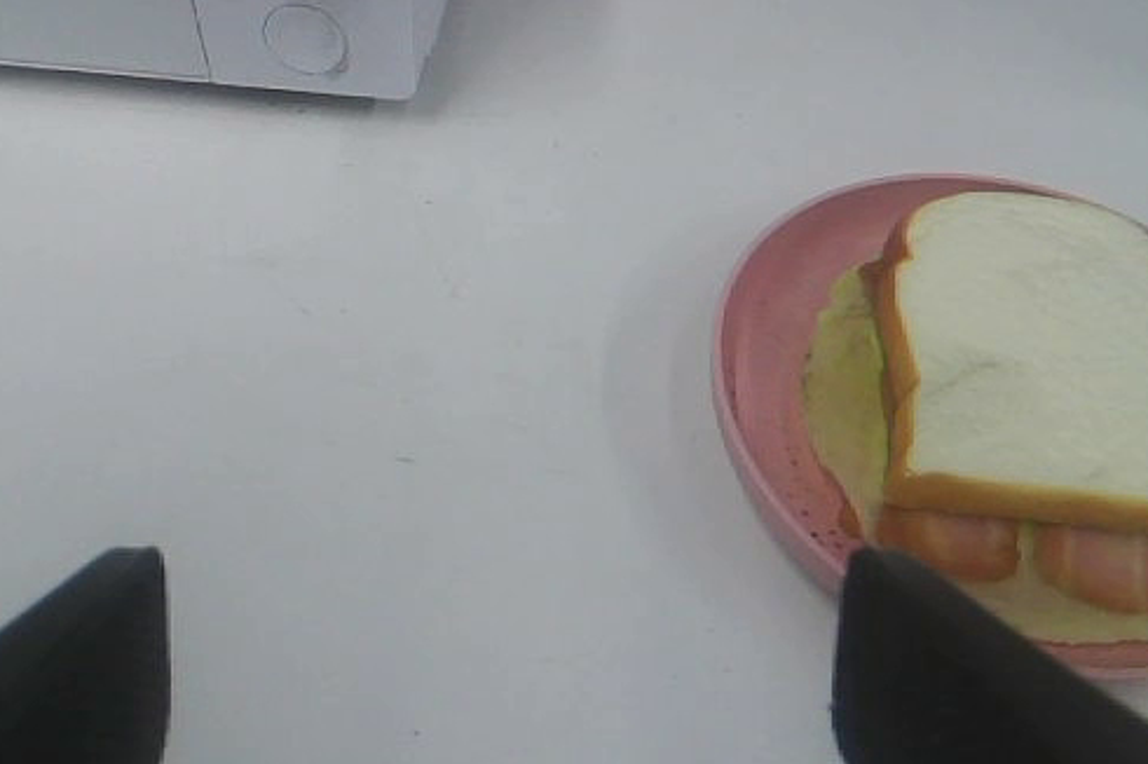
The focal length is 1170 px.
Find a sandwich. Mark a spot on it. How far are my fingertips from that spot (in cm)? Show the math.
Where the fingertips would meet: pixel (510, 631), depth ≈ 12.0 cm
Sandwich: pixel (1015, 408), depth ≈ 37.7 cm
Ahead = object depth - fingertip depth = 37.7 - 12.0 = 25.7 cm
Right of the fingertips ≈ 16.2 cm
Down from the fingertips ≈ -0.5 cm
Straight-line distance = sqrt(ahead^2 + right^2 + down^2) = sqrt(25.7^2 + 16.2^2 + (-0.5)^2) = 30.4 cm
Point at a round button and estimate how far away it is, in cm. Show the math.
Location: (303, 33)
Edges: (265, 39), (345, 39)
Size in the image = 345 - 265 = 80 px
Physical size ≈ 3.5 cm
Depth = focal length * physical size / size in the image = 1170 * 3.5 / 80 = 51.2 cm
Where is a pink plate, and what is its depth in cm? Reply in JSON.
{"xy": [781, 280], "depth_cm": 45.4}
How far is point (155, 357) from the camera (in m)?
0.451
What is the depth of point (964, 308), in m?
0.402
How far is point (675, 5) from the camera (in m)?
0.601
